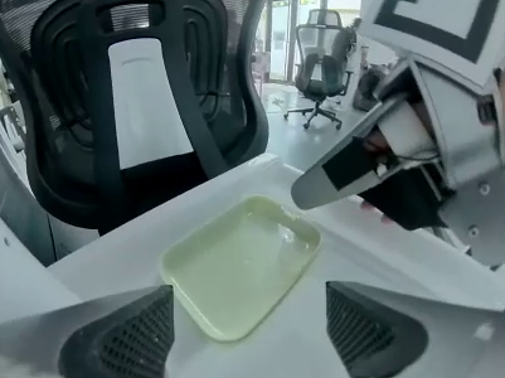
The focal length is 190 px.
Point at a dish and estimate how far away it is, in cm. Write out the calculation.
Position in the image: (241, 267)
Edge pixels: (213, 219), (277, 304)
Size in pixels = sqrt((277 - 213)**2 + (304 - 219)**2) = 106 px
True size ~ 8.3 cm
Distance from the camera = focal length * true size / size in pixels = 190 * 8.3 / 106 = 14.9 cm
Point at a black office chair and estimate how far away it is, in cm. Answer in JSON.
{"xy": [134, 101], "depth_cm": 19.7}
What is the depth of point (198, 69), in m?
0.290
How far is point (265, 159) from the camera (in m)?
0.227
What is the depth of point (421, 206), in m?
0.100
